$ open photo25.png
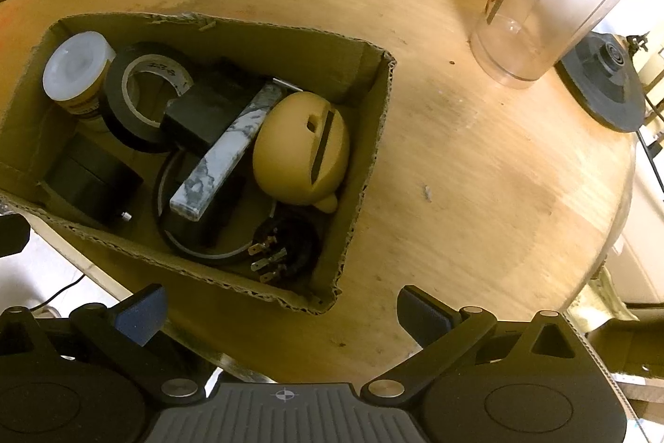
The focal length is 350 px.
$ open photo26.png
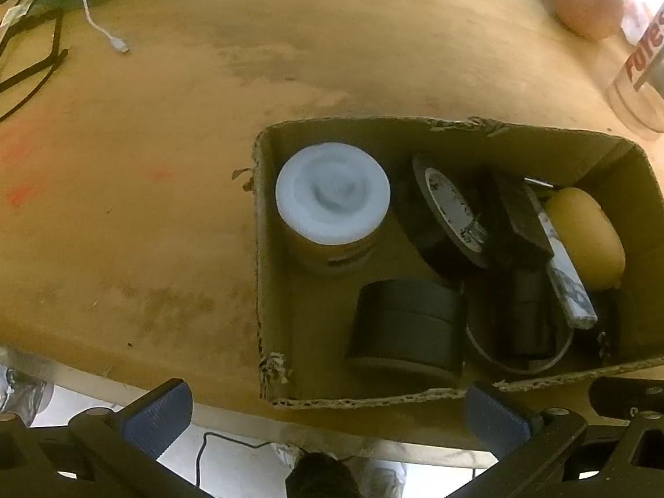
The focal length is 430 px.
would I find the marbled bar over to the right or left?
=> Right
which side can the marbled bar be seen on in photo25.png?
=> Left
